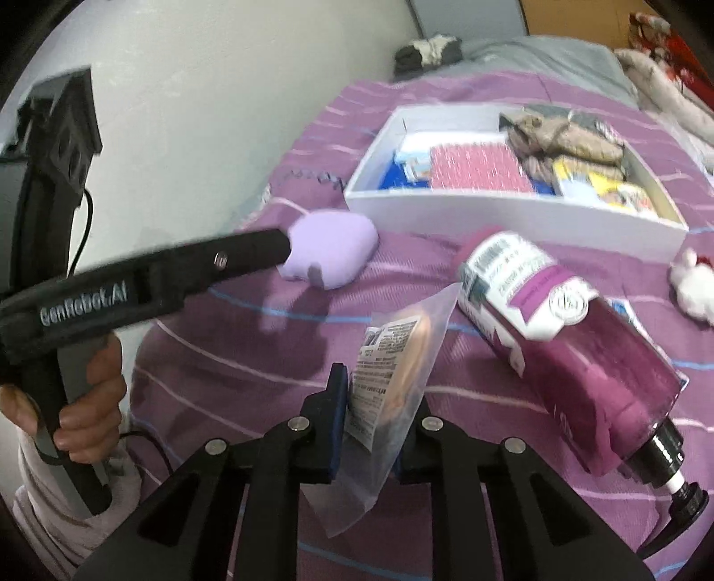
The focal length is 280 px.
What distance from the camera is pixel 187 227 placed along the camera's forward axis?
0.345 meters

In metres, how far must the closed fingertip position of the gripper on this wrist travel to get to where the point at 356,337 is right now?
0.032

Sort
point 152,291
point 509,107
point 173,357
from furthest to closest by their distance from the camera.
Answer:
1. point 509,107
2. point 173,357
3. point 152,291

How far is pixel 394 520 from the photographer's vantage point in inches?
3.67

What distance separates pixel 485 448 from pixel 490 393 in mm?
57

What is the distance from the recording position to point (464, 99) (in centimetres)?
28.2

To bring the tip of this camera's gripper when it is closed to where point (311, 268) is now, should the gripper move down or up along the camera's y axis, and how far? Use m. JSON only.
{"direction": "up", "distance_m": 0.056}

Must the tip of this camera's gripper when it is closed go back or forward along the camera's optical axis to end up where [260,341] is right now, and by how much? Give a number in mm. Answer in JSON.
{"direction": "forward", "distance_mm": 41}

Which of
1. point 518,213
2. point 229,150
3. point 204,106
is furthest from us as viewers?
point 229,150

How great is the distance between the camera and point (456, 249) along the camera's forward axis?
0.173m

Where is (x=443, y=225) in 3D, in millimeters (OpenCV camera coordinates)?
(55, -51, 176)

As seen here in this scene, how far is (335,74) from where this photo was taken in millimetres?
475

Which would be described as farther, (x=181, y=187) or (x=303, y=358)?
(x=181, y=187)

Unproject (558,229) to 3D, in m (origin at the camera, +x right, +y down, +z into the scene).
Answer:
(0.128, -0.046, 0.142)

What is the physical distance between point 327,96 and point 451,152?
0.463 metres

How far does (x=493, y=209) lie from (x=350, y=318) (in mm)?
113

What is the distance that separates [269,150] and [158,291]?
0.466 m

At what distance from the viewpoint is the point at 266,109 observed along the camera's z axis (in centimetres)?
38.4

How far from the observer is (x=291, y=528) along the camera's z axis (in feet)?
0.143

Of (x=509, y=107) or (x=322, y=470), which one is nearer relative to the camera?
(x=322, y=470)

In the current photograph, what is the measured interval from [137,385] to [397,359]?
0.236m

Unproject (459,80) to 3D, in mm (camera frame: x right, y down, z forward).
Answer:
(151, -344, 305)

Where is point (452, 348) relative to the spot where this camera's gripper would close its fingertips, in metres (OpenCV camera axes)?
(0.047, -0.011, 0.010)

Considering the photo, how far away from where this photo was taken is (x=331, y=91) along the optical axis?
19.26 inches

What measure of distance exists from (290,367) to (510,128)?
0.263 meters

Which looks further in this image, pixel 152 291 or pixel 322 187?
pixel 322 187

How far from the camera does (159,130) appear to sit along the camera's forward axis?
0.248 m
